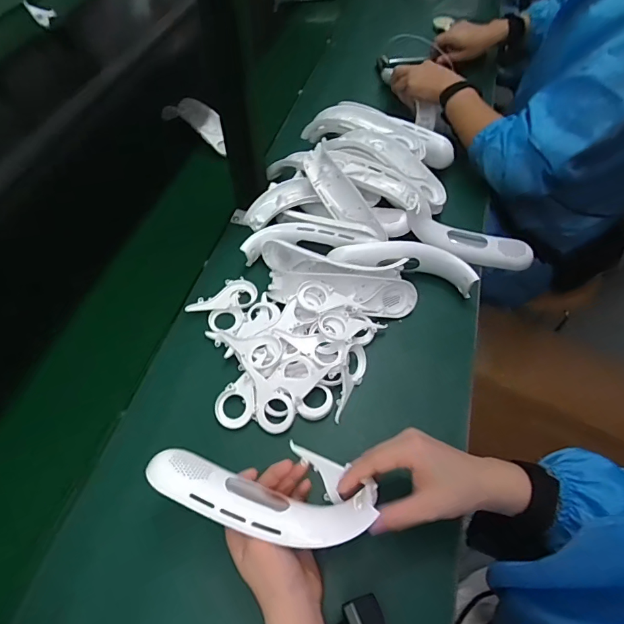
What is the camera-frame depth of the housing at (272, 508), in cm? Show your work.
Edge pixels: (164, 450), (367, 530)
Real size across the view ≈ 18.9 cm
Size in the image = sqrt((367 - 164)^2 + (530 - 450)^2) = 218 px
Focal length ≈ 430 px
Distance from the camera = focal length * real size / size in the image = 430 * 18.9 / 218 = 37.3 cm
